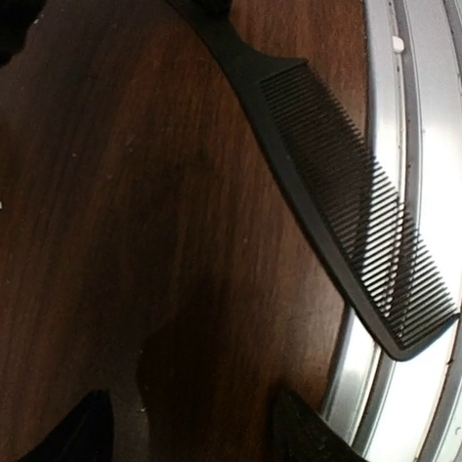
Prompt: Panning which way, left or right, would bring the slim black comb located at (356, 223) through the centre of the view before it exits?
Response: Right

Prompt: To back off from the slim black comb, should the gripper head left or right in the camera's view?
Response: Left

